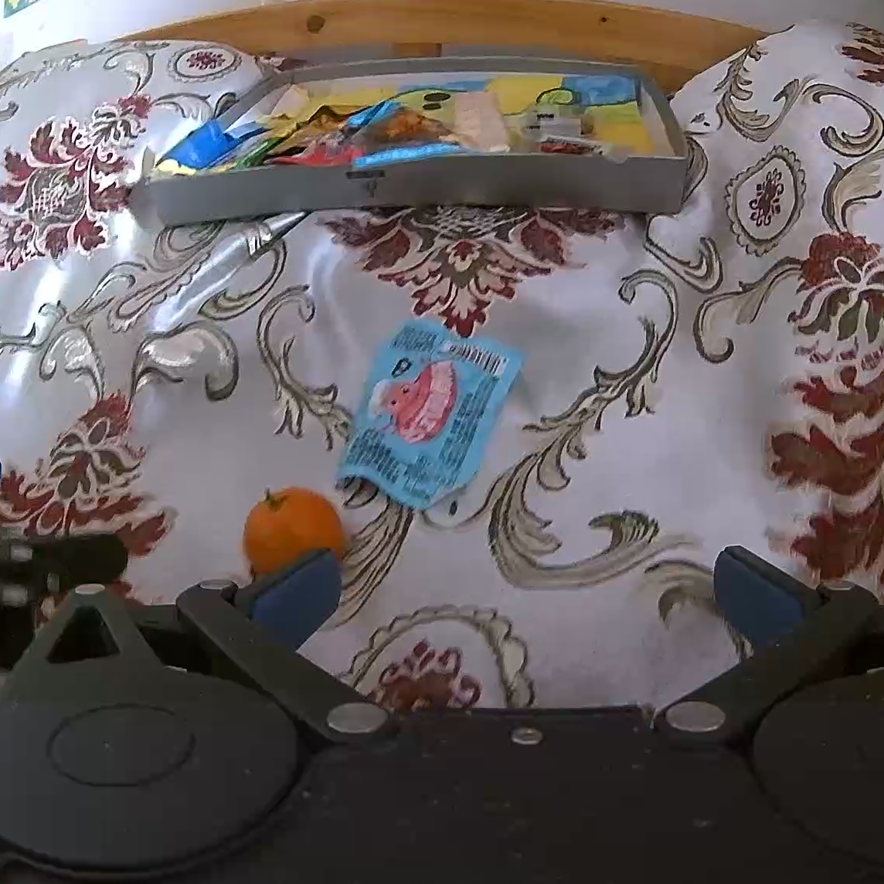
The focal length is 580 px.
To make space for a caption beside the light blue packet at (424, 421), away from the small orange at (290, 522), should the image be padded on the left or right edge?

right

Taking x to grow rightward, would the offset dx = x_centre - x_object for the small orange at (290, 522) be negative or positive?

positive

